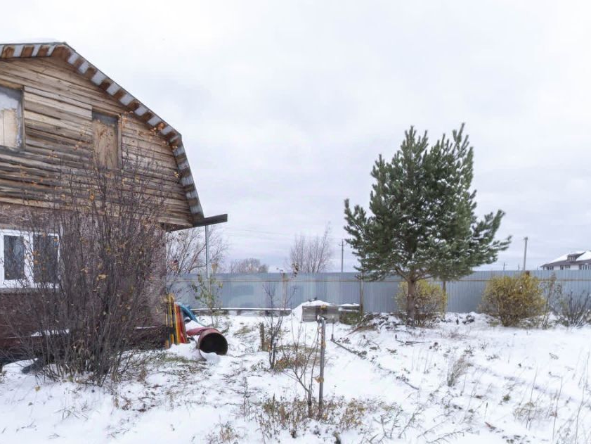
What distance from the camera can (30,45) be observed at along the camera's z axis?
19.4 ft

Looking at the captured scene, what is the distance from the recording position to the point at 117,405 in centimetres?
407

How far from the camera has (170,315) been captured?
24.5 ft

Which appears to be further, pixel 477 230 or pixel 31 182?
pixel 477 230

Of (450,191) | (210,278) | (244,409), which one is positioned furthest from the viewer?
(210,278)

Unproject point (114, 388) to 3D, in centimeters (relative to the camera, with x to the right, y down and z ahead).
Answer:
(-218, 201, 452)

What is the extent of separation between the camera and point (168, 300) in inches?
268

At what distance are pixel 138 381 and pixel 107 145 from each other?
4.14 meters

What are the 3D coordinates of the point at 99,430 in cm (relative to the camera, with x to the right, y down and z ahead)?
(-190, 202, 361)

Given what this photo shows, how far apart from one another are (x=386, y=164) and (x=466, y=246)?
2.89 meters

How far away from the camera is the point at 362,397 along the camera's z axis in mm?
5073

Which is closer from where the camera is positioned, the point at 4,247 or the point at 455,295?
the point at 4,247

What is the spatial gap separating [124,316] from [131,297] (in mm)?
252

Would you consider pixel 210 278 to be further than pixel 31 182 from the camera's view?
Yes

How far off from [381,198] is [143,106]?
6.48 meters

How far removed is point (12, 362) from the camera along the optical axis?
5.63 m

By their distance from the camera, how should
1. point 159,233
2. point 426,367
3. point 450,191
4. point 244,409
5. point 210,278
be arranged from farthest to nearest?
point 210,278 > point 450,191 > point 426,367 > point 159,233 > point 244,409

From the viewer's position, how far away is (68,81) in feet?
21.8

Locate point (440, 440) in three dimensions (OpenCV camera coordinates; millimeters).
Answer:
(1347, 2079, 3966)

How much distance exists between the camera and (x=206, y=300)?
1432 cm

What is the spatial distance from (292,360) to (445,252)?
17.5 feet

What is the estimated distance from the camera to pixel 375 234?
10.7 m

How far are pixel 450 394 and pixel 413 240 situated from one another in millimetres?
5617
